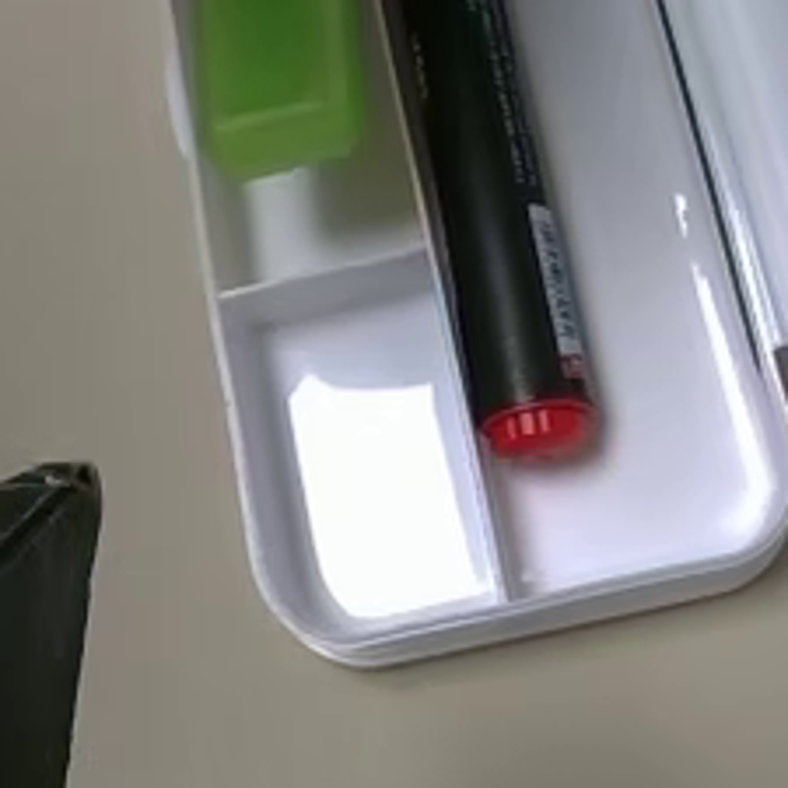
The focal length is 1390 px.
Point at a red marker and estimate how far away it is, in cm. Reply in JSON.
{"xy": [513, 295], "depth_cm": 21.9}
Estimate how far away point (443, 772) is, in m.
0.217
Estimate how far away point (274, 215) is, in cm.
24.2
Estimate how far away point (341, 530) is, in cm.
22.7
